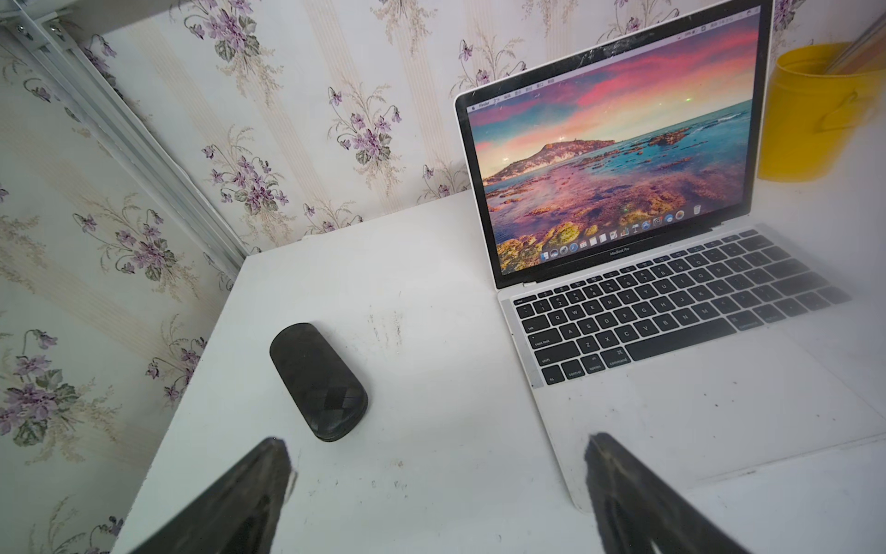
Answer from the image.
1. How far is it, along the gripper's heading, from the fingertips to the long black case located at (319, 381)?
0.177 m.
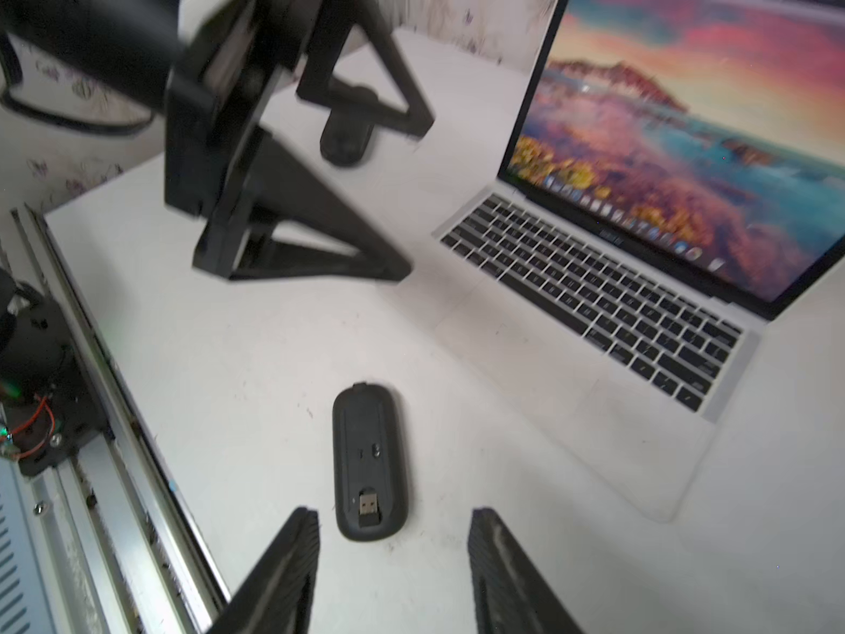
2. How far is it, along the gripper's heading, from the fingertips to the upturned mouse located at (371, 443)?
0.152 m.
